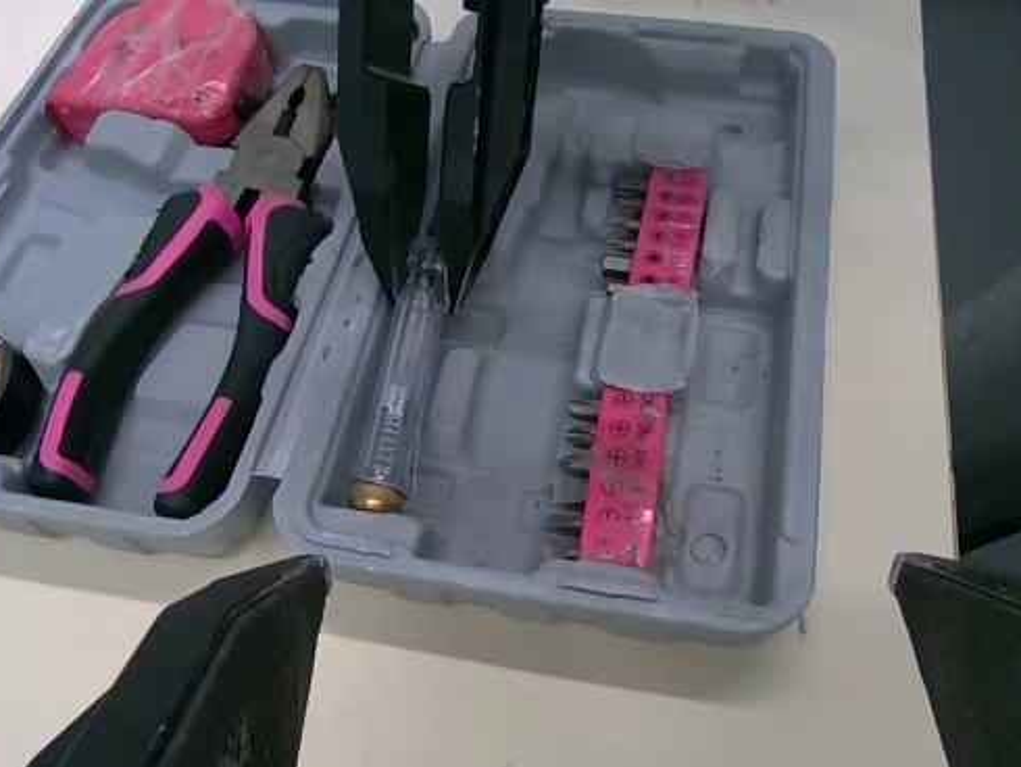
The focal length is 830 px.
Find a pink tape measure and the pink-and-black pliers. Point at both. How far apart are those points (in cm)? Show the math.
Pink tape measure: at (155, 73), depth ≈ 25.3 cm
Pink-and-black pliers: at (134, 326), depth ≈ 21.2 cm
Difference across the image ≈ 8.9 cm
Depth difference = 25.3 - 21.2 = 4.1 cm
Distance = sqrt(difference across the image^2 + depth difference^2) = sqrt(8.9^2 + 4.1^2) = 9.8 cm
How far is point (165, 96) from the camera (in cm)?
24.8
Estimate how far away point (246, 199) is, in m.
0.23
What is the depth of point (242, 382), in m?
0.20
